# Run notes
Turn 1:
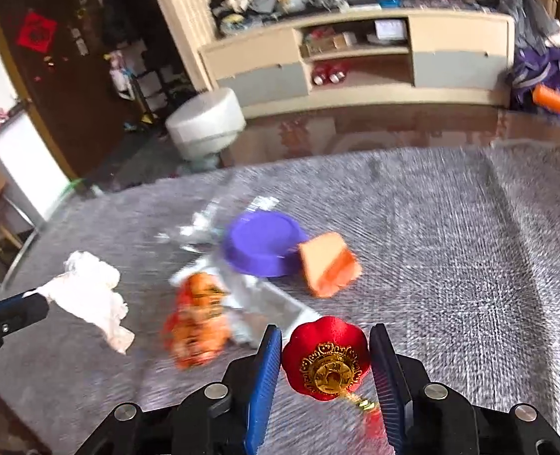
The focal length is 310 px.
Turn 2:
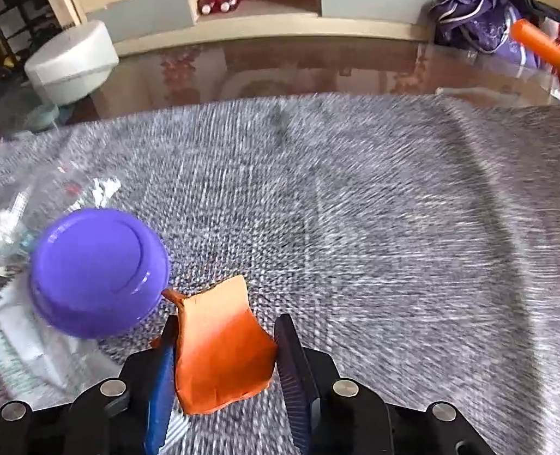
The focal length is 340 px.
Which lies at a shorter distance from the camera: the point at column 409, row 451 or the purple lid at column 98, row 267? point at column 409, row 451
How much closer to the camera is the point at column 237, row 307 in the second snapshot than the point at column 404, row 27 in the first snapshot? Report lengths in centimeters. 93.5
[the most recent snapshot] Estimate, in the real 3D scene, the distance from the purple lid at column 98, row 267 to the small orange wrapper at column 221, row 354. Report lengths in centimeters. 7.6
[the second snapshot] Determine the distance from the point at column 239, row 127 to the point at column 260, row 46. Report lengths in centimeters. 112.6
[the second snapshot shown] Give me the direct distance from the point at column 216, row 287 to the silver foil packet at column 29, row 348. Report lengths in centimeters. 11.3
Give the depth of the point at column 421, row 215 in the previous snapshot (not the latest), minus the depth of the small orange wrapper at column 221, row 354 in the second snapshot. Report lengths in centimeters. 15.2
